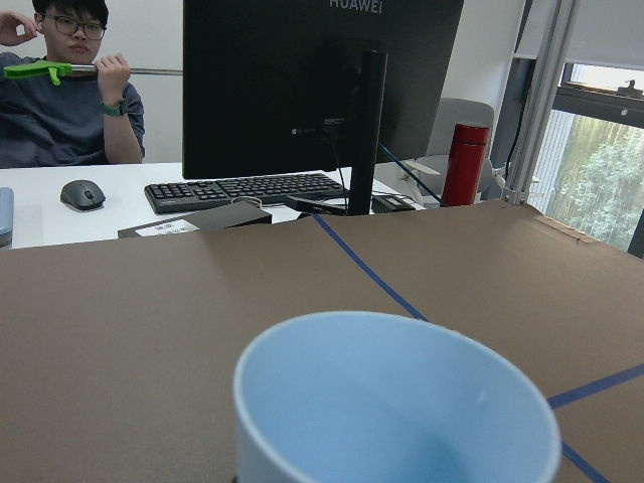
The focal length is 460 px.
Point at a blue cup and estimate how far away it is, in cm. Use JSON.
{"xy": [349, 396], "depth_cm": 18.4}
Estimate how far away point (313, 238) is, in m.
0.618
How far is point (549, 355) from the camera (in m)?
0.427
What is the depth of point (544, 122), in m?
0.751
